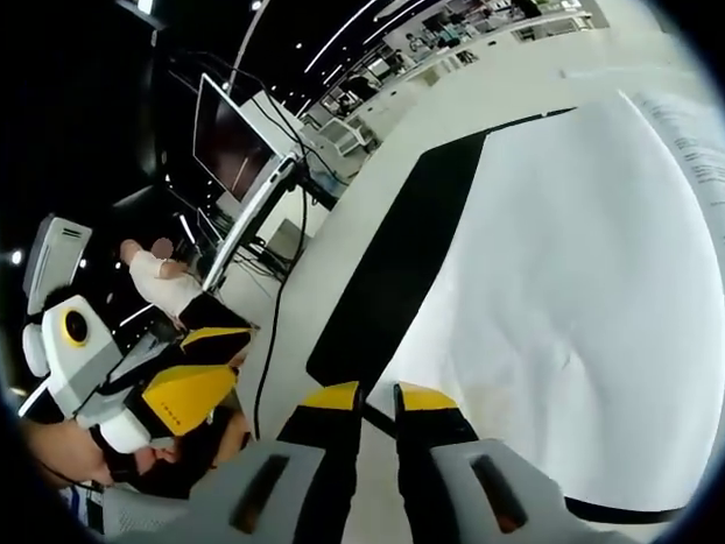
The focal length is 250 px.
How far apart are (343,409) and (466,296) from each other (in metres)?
0.094

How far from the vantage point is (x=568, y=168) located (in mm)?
116

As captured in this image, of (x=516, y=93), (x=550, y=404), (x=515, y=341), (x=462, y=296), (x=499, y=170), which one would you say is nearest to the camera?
(x=550, y=404)

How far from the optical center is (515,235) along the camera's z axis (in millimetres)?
129

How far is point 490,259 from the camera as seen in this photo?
5.32 inches

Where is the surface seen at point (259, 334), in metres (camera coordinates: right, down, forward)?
(-0.174, 0.104, 0.378)

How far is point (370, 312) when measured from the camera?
196 mm

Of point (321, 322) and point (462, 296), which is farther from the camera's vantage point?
point (321, 322)

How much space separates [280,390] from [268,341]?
11.3cm

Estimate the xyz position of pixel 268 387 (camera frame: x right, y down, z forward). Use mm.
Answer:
(-111, 133, 250)

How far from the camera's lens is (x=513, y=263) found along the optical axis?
0.393 feet

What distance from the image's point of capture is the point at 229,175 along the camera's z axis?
50.4cm

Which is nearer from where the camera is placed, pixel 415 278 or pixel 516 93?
pixel 415 278

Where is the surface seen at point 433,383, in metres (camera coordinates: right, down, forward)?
(0.037, 0.059, 0.116)

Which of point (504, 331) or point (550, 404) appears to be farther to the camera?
point (504, 331)

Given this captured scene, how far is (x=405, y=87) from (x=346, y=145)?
3.819ft

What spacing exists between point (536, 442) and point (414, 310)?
0.114 meters

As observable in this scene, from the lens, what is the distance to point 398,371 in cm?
14.0

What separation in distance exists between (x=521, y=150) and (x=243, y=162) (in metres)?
0.476

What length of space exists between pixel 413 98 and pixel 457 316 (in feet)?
8.143

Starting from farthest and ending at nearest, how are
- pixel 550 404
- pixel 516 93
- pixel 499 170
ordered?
1. pixel 516 93
2. pixel 499 170
3. pixel 550 404

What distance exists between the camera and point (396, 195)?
0.965ft

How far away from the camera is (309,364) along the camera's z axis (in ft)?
0.712
